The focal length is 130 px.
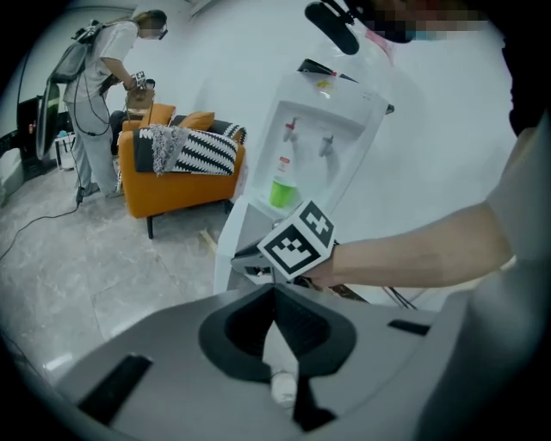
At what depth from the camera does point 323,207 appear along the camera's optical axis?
0.34 meters

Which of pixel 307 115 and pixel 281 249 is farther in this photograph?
pixel 307 115

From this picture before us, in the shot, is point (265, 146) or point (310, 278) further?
point (265, 146)

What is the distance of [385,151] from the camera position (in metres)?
0.41

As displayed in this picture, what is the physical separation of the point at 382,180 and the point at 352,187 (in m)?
0.14

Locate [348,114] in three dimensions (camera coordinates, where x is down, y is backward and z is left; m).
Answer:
(-0.244, -0.227, -0.170)

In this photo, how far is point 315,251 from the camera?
0.443ft

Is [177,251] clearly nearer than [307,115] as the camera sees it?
No

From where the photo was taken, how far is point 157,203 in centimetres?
50.9

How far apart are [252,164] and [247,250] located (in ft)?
0.97

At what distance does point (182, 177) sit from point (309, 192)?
23.22 inches

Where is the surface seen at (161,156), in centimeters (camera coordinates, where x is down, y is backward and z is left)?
(-25.0, -38.6, 44.6)

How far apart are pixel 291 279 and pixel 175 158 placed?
62.0 centimetres

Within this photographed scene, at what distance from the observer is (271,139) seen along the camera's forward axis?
0.36 meters

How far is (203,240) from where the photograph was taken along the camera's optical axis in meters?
0.72

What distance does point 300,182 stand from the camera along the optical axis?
0.38m

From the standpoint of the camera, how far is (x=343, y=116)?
23.5cm

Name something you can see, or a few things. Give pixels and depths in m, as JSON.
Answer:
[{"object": "dispenser", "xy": [318, 130], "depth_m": 0.302}, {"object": "orange sofa", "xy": [181, 191], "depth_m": 0.585}]
